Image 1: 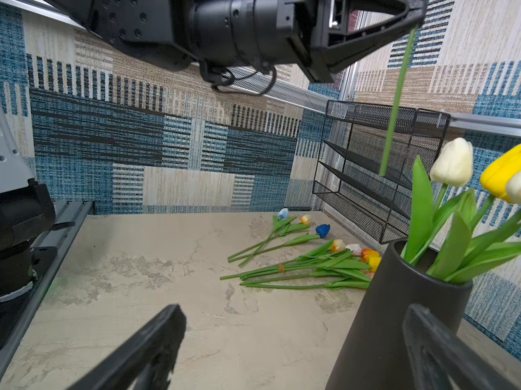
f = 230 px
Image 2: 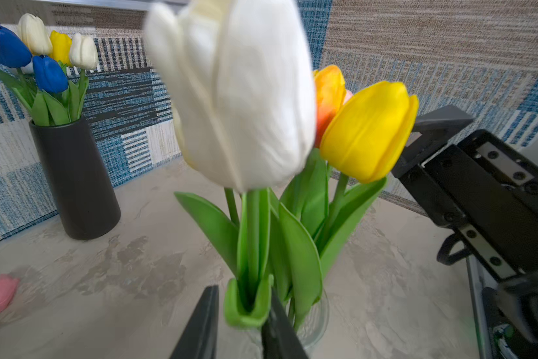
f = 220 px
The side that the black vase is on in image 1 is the right.
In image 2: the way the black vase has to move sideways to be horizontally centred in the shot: right.
